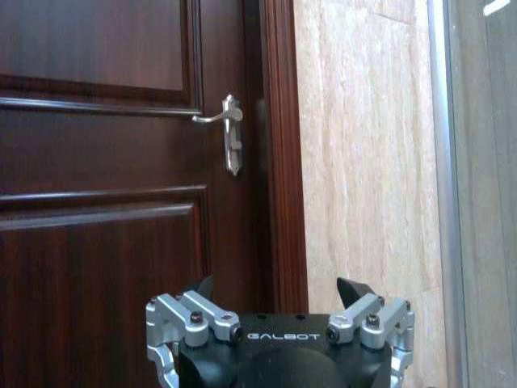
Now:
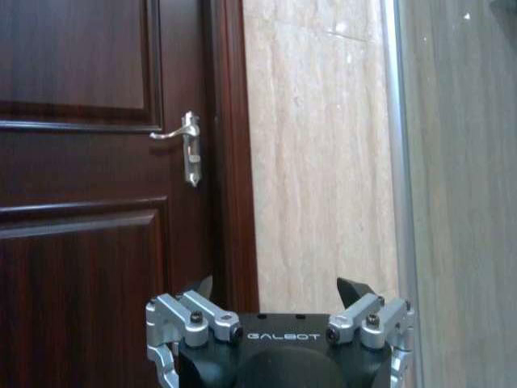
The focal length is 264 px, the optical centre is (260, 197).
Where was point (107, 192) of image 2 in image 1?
[145, 180]
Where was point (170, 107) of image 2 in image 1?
[210, 89]
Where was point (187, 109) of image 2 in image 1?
[226, 92]
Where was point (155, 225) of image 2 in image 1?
[194, 215]
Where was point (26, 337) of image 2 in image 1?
[63, 333]
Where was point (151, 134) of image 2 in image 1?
[193, 118]
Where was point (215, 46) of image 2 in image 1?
[260, 23]
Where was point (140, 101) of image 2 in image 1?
[178, 82]
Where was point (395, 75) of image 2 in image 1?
[441, 60]
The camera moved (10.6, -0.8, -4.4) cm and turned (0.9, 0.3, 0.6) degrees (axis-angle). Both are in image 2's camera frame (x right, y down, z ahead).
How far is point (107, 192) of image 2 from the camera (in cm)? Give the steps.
Match in image 1: (145, 180)
Lens distortion: small
Without the rotation = (145, 180) rotated by (-0.9, -0.3, -0.6) degrees = (143, 185)
Shift in x = 143 - 107 = 36 px
Pixels from centre = 143 - 260 = -117 px
Depth = (focal length × move right - pixels from centre × move ahead) / shift = (264 × 10.6 - (-117) × (-4.4)) / 36 = (2798.4 - 514.8) / 36 = 2283.6 / 36 = 63.4 cm
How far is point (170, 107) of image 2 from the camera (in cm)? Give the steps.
Match in image 1: (210, 89)
Lens distortion: small, but non-square pixels can throw off triangulation
Depth by eye ≈ 67.6 cm
